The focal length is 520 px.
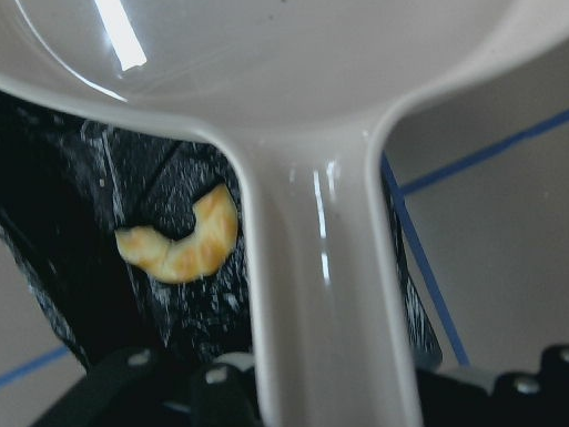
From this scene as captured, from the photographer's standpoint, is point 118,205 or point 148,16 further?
point 118,205

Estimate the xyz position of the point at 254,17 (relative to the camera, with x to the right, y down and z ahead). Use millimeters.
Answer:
(-11, -75, 200)

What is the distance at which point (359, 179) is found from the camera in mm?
128

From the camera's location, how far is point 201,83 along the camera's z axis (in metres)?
0.20

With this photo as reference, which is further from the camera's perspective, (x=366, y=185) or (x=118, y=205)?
(x=118, y=205)

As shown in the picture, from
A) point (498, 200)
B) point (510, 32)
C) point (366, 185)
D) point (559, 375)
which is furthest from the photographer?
point (498, 200)

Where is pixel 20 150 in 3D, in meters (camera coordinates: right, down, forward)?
(-0.192, -0.046, 0.379)

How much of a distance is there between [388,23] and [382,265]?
11.3cm

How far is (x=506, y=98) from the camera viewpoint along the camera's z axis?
0.46 metres

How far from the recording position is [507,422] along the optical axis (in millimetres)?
91

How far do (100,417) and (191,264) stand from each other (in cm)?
33.6

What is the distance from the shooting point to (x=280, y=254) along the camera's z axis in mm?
122

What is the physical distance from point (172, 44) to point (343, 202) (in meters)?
0.11

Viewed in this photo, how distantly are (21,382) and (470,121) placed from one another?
0.48 metres

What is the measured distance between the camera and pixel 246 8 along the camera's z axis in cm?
20.1

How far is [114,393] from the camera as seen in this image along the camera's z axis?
0.324 feet

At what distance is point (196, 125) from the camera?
134 millimetres

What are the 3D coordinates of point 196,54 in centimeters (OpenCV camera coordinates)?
(-3.3, -6.1, 19.9)

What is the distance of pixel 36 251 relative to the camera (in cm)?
40.3

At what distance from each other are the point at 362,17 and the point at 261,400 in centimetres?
14.9

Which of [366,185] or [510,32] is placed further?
[510,32]

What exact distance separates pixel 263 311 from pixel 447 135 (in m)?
0.39

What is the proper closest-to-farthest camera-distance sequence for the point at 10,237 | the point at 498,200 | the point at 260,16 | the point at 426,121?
the point at 260,16, the point at 10,237, the point at 426,121, the point at 498,200
